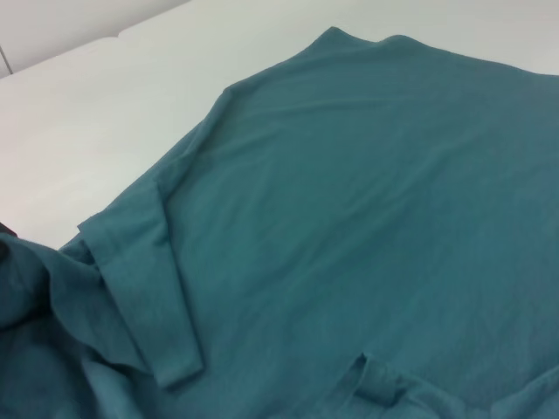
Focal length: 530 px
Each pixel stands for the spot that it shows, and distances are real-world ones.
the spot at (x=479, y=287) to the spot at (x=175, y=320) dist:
218 mm
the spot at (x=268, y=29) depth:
828 mm
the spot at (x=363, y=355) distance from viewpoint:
342 mm
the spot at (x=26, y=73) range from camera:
807 mm
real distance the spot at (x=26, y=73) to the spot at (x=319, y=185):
556 mm
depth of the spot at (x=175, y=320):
382 mm
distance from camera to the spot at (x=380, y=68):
665 mm
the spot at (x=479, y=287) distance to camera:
381 mm
